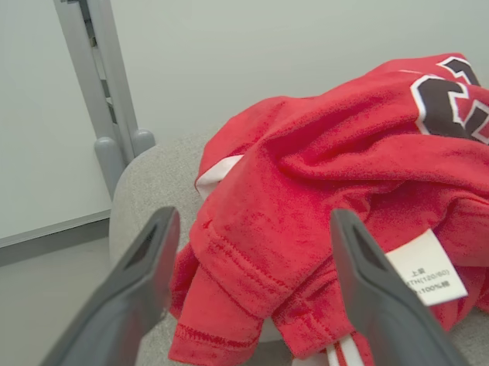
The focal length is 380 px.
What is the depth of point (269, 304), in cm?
16.0
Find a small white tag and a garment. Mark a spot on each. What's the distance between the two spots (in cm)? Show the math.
Small white tag: at (418, 259), depth: about 16.0 cm
Garment: at (398, 149), depth: about 16.7 cm
Gap across the image: about 4.8 cm
Depth gap = 16.7 - 16.0 = 0.7 cm
Distance = sqrt(gap across the image^2 + depth gap^2) = sqrt(4.8^2 + 0.7^2) = 4.9 cm
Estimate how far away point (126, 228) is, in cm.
35.8
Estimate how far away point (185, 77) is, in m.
0.704
